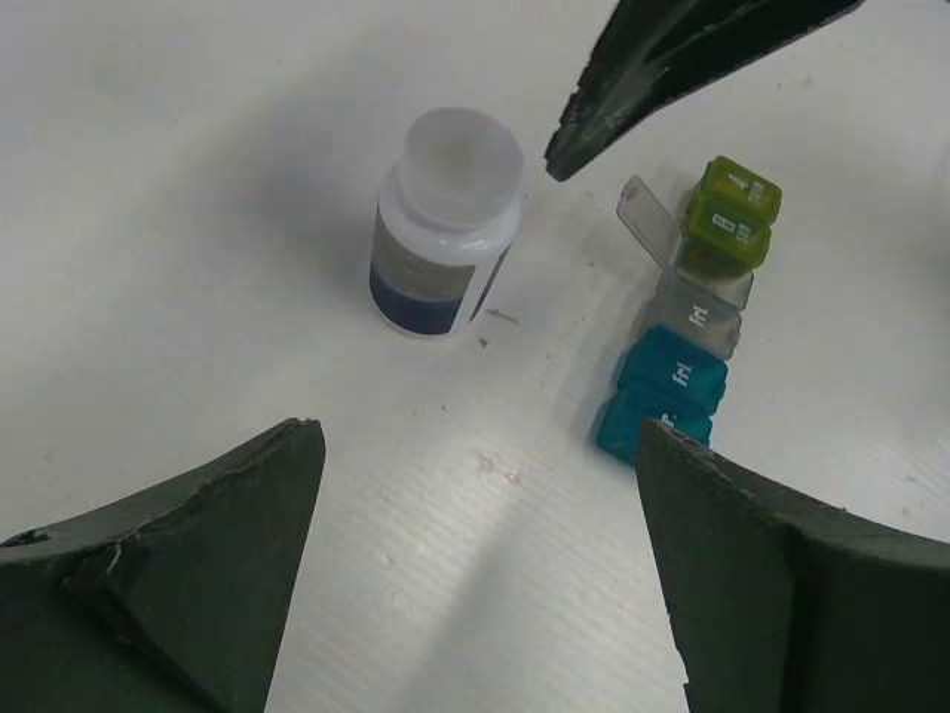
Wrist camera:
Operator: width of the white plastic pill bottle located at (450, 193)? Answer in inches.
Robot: 1.8
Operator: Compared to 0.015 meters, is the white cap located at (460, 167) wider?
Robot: yes
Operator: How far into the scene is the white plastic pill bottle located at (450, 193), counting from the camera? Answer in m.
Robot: 0.175
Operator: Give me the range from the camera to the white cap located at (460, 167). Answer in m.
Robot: 0.180
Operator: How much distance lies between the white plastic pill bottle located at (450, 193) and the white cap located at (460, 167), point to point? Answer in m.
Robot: 0.011
